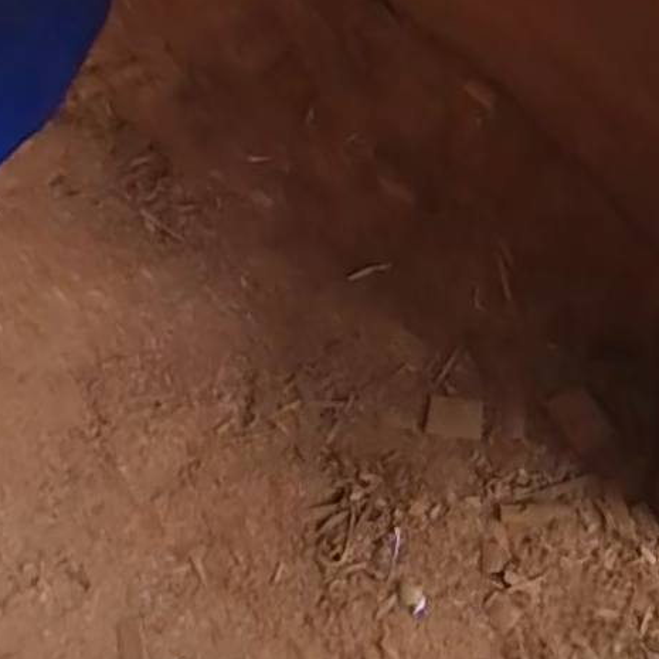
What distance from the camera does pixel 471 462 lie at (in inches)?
27.86

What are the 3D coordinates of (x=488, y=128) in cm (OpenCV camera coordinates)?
(16.3, -20.6, 84.2)

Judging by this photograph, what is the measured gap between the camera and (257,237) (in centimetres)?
83.9

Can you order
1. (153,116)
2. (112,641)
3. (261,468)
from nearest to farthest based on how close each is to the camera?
1. (112,641)
2. (261,468)
3. (153,116)

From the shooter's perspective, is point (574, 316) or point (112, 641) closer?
point (112, 641)

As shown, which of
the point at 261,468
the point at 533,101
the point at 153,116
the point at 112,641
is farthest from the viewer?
the point at 153,116

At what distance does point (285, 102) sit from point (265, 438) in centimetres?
39.0

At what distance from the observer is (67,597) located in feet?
2.188

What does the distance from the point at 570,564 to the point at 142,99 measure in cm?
65.0

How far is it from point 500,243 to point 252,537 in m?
0.356

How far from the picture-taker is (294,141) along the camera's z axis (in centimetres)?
89.3

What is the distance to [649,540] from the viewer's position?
2.155 ft

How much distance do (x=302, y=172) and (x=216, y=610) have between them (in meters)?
0.442

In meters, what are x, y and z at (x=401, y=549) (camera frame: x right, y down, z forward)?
(0.059, 0.178, 0.672)

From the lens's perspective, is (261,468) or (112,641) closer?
(112,641)

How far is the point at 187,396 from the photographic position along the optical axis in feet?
2.462

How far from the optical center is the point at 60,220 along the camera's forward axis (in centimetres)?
84.9

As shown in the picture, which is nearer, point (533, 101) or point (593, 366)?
point (593, 366)

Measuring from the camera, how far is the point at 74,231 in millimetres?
842

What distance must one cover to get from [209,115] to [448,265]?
32.1 centimetres

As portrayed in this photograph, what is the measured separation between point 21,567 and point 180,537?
120 millimetres

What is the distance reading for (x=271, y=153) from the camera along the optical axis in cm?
89.0

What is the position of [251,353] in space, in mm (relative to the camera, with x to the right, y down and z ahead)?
(-69, 22, 775)
